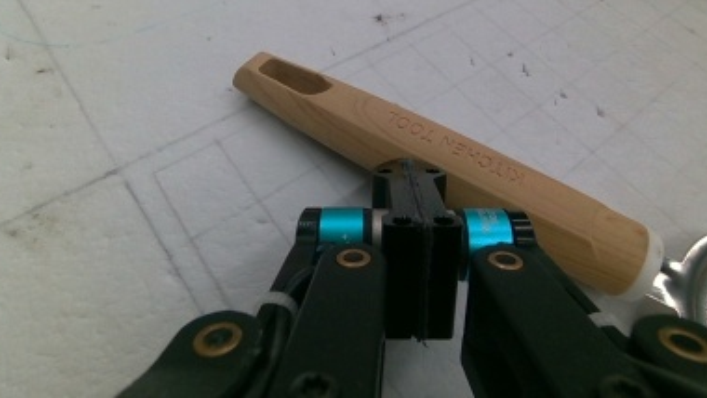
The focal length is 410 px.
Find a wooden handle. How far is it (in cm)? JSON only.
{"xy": [600, 244], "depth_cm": 8.7}
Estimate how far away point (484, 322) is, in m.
0.065
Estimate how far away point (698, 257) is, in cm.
11.2
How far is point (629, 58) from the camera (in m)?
0.165
